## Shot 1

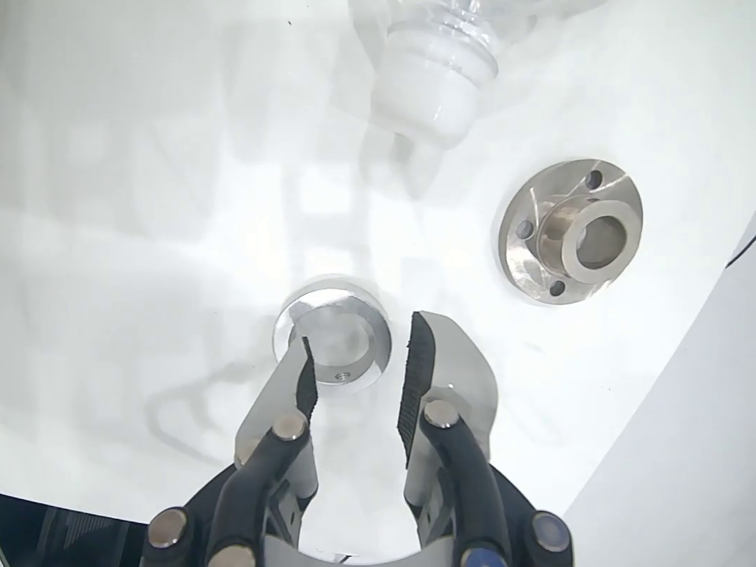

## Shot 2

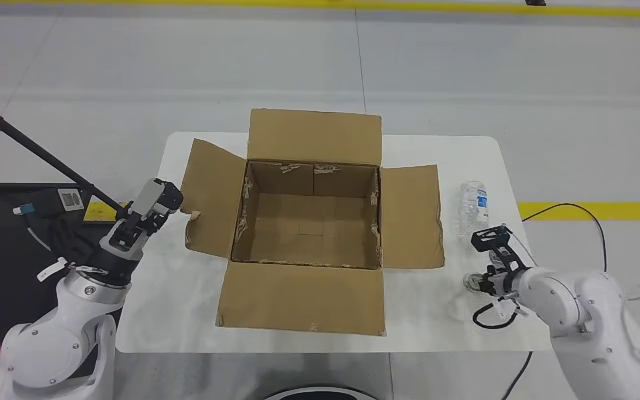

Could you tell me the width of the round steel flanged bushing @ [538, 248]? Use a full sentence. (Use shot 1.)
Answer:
The span of the round steel flanged bushing @ [538, 248] from edge to edge is 0.051 meters.
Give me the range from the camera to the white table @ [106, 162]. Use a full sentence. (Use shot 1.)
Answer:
The estimated depth of the white table @ [106, 162] from the camera is 0.127 meters.
